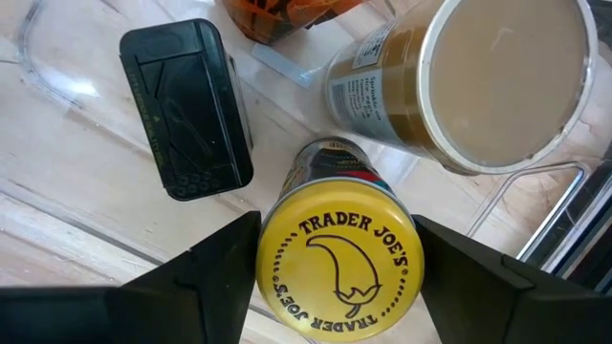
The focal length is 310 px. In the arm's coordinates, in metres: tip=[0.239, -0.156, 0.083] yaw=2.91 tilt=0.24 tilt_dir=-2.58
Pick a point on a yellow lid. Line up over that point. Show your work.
Yellow lid: at (340, 263)
Going straight down, the gripper lands at: (336, 225)
Gap right in the image ~ -0.005 m
Gap up in the image ~ -0.002 m
Image right, in the arm's axes = (cos(yaw), sin(yaw)) = (cos(2.91), sin(2.91)) = (-0.973, 0.230)
Image up, in the arm's axes = (-sin(yaw), cos(yaw)) = (-0.230, -0.973)
Move = gap right * image right + gap up * image up = -0.005 * (-0.973, 0.230) + (-0.002) * (-0.230, -0.973) = (0.005, 0.001) m
Goal = tip + move = (0.239, -0.156) + (0.005, 0.001) = (0.244, -0.155) m
Length of the move = sqrt(0.005**2 + 0.001**2) = 0.005 m
Lined up already (within 0.02 m)? 0.005 < 0.02, so yes
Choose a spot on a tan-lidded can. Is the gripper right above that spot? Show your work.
Tan-lidded can: at (497, 77)
Going straight down, the gripper lands at: (336, 225)
Gap right in the image ~ 0.040 m
Gap up in the image ~ 0.048 m
Image right, in the arm's axes = (cos(yaw), sin(yaw)) = (cos(2.91), sin(2.91)) = (-0.973, 0.230)
Image up, in the arm's axes = (-sin(yaw), cos(yaw)) = (-0.230, -0.973)
Move = gap right * image right + gap up * image up = 0.040 * (-0.973, 0.230) + 0.048 * (-0.230, -0.973) = (-0.050, -0.038) m
Goal = tip + move = (0.239, -0.156) + (-0.050, -0.038) = (0.189, -0.194) m
Length of the move = sqrt((-0.050)**2 + (-0.038)**2) = 0.063 m
Lined up (within 0.02 m)? 0.063 >= 0.02, so no
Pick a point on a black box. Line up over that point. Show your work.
Black box: at (186, 109)
Going straight down, the gripper lands at: (336, 225)
Gap right in the image ~ -0.049 m
Gap up in the image ~ 0.040 m
Image right, in the arm's axes = (cos(yaw), sin(yaw)) = (cos(2.91), sin(2.91)) = (-0.973, 0.230)
Image up, in the arm's axes = (-sin(yaw), cos(yaw)) = (-0.230, -0.973)
Move = gap right * image right + gap up * image up = -0.049 * (-0.973, 0.230) + 0.040 * (-0.230, -0.973) = (0.038, -0.050) m
Goal = tip + move = (0.239, -0.156) + (0.038, -0.050) = (0.277, -0.206) m
Length of the move = sqrt(0.038**2 + (-0.050)**2) = 0.063 m
Lined up already (within 0.02 m)? 0.063 >= 0.02, so no
